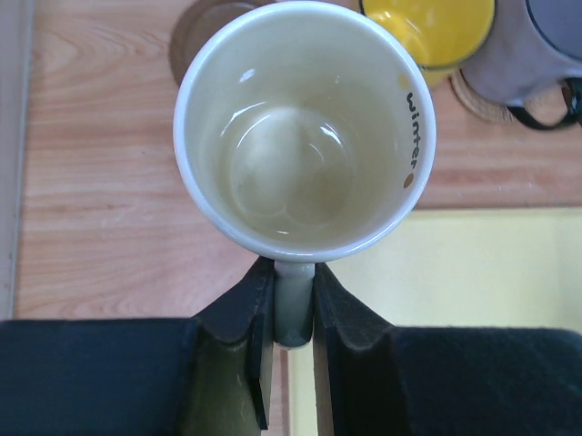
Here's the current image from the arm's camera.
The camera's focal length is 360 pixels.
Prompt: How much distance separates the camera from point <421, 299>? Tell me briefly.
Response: 303 millimetres from the camera.

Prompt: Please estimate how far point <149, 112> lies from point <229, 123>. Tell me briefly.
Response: 186 millimetres

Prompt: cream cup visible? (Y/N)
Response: Y

